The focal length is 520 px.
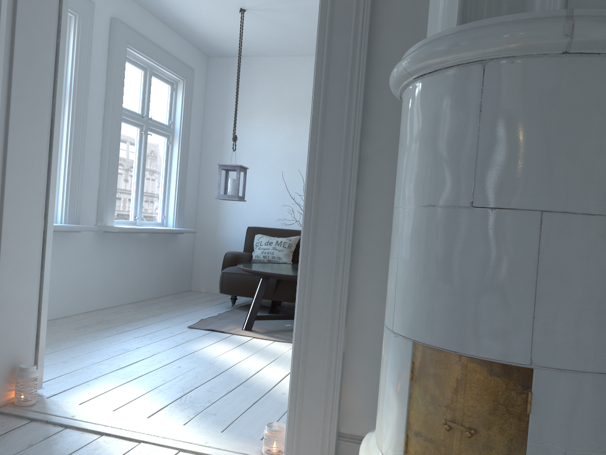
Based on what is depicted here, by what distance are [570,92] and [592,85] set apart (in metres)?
0.04

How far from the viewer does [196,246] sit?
632 cm

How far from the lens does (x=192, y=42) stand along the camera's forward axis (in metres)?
5.81

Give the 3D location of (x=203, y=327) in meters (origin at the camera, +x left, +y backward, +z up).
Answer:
(0.80, -4.22, -0.73)

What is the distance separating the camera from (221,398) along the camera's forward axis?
2.61 metres

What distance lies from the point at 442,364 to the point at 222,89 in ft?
18.4

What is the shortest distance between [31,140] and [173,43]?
3.60 metres

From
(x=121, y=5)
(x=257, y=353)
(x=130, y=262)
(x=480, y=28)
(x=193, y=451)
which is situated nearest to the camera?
(x=480, y=28)

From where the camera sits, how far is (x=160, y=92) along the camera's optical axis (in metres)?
5.49

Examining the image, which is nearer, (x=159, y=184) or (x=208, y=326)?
(x=208, y=326)

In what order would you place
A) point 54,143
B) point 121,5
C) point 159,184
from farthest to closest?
1. point 159,184
2. point 121,5
3. point 54,143

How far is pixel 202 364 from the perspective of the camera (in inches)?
124

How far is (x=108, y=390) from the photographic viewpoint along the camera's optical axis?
259 cm

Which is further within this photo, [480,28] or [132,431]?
[132,431]

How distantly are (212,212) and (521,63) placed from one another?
5.41 meters

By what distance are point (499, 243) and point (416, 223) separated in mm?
216

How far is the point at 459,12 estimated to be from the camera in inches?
48.7

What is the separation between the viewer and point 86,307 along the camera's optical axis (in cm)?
449

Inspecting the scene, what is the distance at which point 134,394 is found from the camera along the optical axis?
101 inches

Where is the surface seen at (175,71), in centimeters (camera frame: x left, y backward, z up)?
(133, -547, 172)

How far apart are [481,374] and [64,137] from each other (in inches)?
151

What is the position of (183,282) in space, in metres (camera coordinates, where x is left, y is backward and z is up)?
(1.40, -6.14, -0.53)

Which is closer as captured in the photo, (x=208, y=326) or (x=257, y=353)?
(x=257, y=353)
